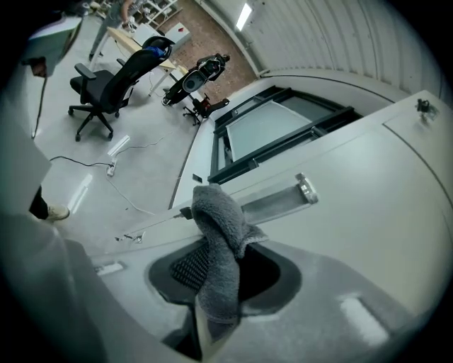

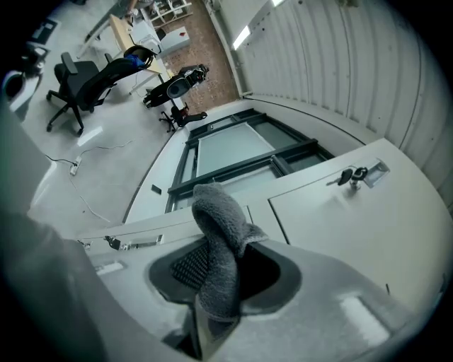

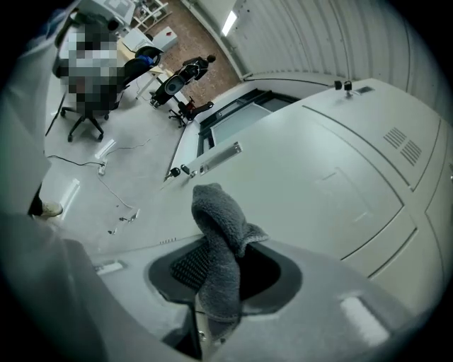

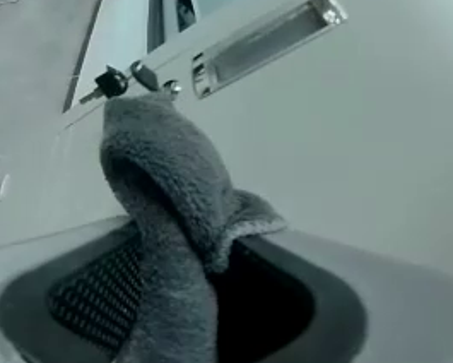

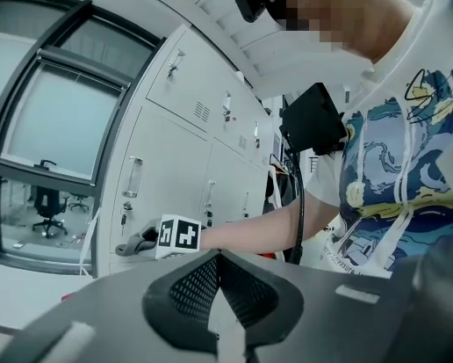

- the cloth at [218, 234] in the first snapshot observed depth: 0.08 meters
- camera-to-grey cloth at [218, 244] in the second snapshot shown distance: 0.08 meters
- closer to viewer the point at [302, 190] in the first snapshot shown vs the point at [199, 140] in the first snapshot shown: the point at [302, 190] in the first snapshot shown
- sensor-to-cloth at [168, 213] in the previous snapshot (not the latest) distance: 0.09 meters
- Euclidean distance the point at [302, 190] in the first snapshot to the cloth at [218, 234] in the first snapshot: 0.10 meters
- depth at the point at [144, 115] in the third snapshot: 1.57 meters
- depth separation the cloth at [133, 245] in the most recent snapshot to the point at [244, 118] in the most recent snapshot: 0.41 meters
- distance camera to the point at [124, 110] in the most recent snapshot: 0.28 meters
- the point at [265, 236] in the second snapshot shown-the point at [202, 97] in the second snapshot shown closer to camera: the point at [265, 236] in the second snapshot shown
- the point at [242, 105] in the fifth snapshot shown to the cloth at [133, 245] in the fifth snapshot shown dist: 0.76 meters
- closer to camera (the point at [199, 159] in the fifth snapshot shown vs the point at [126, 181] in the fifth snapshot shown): the point at [126, 181] in the fifth snapshot shown
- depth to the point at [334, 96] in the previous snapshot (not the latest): 0.12 meters
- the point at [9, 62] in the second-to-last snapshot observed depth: 0.94 meters
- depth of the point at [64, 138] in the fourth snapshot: 0.25 meters
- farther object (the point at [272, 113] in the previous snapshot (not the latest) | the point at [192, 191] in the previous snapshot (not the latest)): the point at [272, 113] in the previous snapshot (not the latest)
